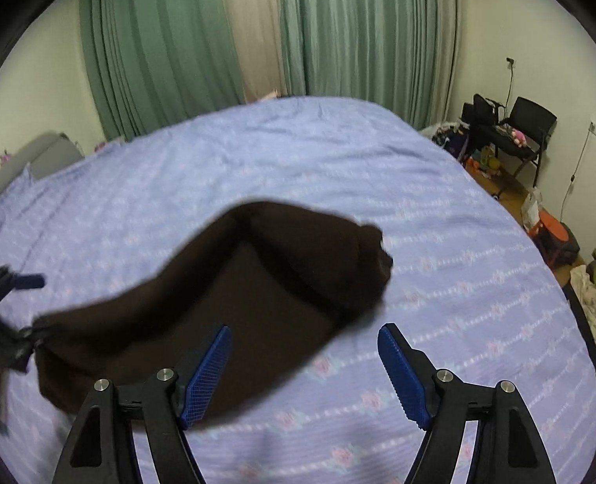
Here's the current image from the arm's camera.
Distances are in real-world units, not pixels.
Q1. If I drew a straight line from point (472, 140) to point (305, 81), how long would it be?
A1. 144.2 cm

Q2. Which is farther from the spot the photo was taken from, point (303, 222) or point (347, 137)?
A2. point (347, 137)

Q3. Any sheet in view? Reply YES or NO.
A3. YES

